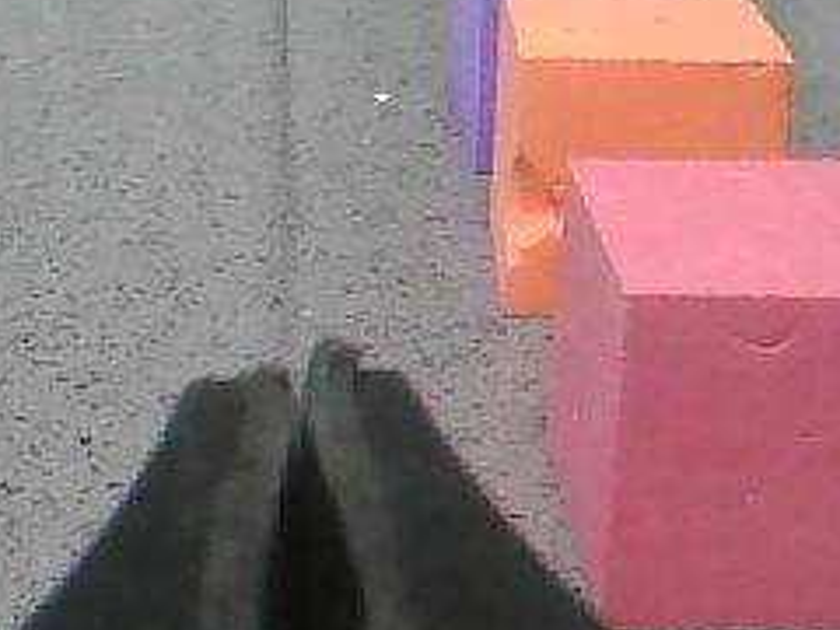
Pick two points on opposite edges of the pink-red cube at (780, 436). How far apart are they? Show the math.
Real span ≈ 8.1 cm
Edge pixels: (776, 628), (787, 159)
Span in pixels = √((787 - 776)² + (628 - 159)²) = 469 px
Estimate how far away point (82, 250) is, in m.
0.42
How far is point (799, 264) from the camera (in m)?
0.27
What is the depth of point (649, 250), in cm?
27.6
